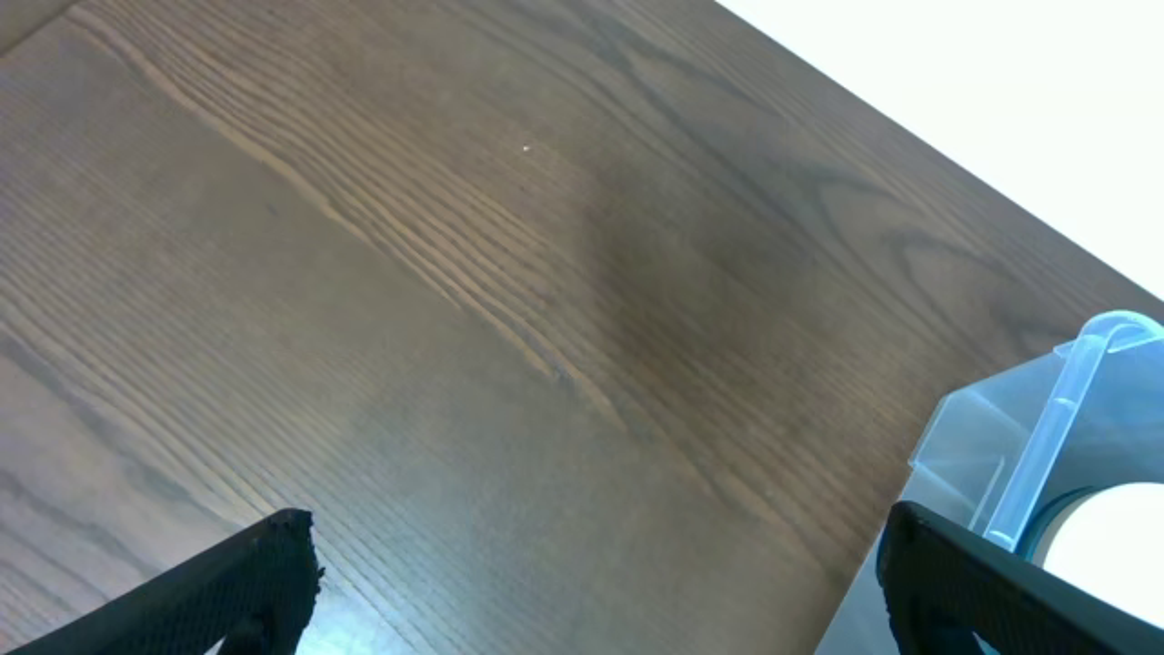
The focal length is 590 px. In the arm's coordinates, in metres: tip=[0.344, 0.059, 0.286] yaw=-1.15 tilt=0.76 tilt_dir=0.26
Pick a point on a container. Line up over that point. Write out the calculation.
Container: at (1048, 430)
Going straight down, the gripper lands at: (513, 514)
Error right in the image ≈ 0.255 m
Error up in the image ≈ 0.041 m
Image right, in the arm's axes = (cos(yaw), sin(yaw)) = (cos(-1.15), sin(-1.15)) = (0.408, -0.913)
Image up, in the arm's axes = (-sin(yaw), cos(yaw)) = (0.913, 0.408)
Move = error right · image right + error up · image up = 0.255 · (0.408, -0.913) + 0.041 · (0.913, 0.408) = (0.141, -0.216) m
Target = tip + move = (0.344, 0.059) + (0.141, -0.216) = (0.485, -0.157) m
Distance to move = √(0.141² + (-0.216)²) = 0.258 m
Lined up already (within 0.02 m)? 0.258 ≥ 0.02, so no
